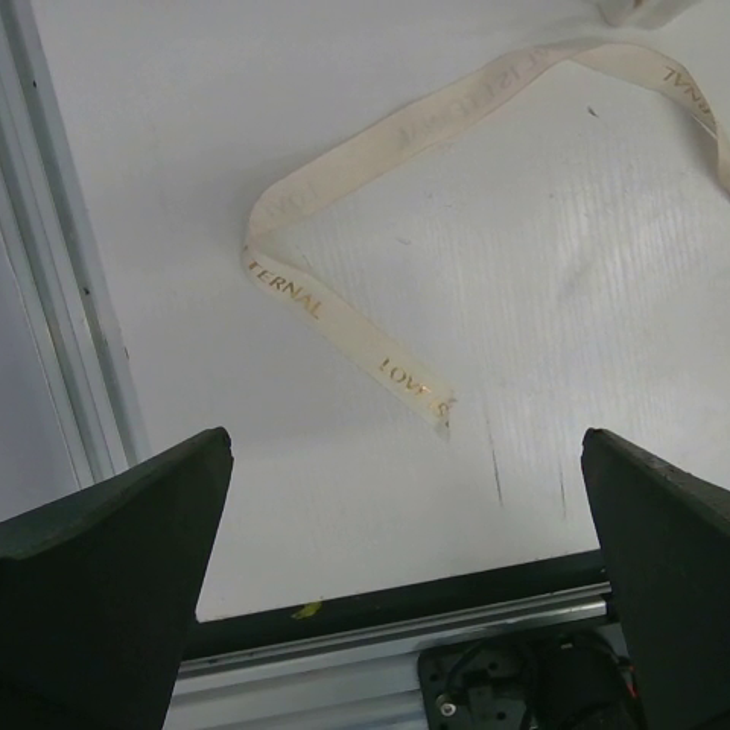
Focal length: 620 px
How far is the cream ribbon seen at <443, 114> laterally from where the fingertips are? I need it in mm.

14 millimeters right.

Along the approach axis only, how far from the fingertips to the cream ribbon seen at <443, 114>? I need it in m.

0.245 meters.

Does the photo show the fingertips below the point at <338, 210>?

Yes.

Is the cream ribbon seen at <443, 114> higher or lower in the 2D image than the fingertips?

Higher.

